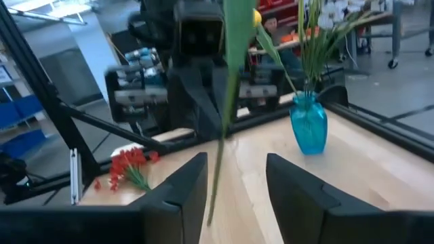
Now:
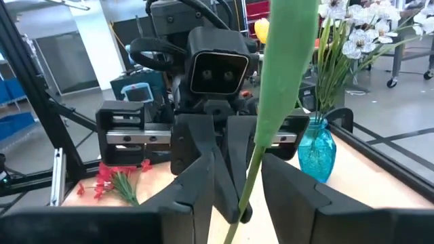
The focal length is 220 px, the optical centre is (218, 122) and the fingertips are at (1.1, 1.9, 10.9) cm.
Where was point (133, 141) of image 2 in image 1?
[137, 100]
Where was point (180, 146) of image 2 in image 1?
[175, 98]
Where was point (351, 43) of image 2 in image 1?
[324, 15]
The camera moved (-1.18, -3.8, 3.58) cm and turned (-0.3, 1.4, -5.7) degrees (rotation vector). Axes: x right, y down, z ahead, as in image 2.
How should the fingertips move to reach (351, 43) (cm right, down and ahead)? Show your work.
In image 1: (324, 15)
Lens distortion: small
With the camera's turn undone = (324, 15) rotated by (0.3, -1.4, 5.7) degrees = (328, 26)
Disparity in x = 328 − 351 = -23 px
Pixels from centre = 328 − 218 = 110 px
Depth = (focal length × move right − pixels from centre × move ahead) / disparity = (220 × (-1.18) − 110 × 3.58) / (-23) = (-259.6 − 393.8) / (-23) = -653.4 / (-23) = 28.4 cm
Right of the camera ≈ 17.4 cm
Down from the camera ≈ -10.4 cm
From the fingertips = (right, down, depth) − fingertips = (17.4, -10.4, 28.4) − (1.1, 1.9, 10.9) = (16.3, -12.3, 17.5) cm
Between the fingers? no
